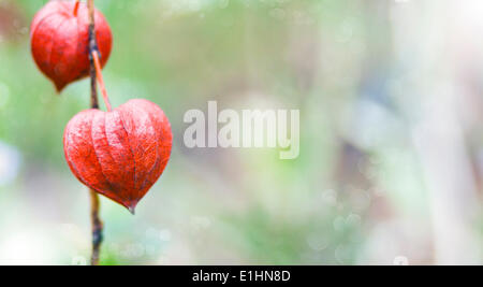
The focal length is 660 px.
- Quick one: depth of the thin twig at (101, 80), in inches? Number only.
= 11.1
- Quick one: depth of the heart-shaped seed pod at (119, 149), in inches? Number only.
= 10.8
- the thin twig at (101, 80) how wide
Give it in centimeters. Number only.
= 0.2
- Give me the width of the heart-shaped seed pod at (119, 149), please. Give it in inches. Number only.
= 1.8
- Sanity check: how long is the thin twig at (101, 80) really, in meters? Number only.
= 0.026
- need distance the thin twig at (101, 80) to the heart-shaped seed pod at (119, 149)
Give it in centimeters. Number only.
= 3.2
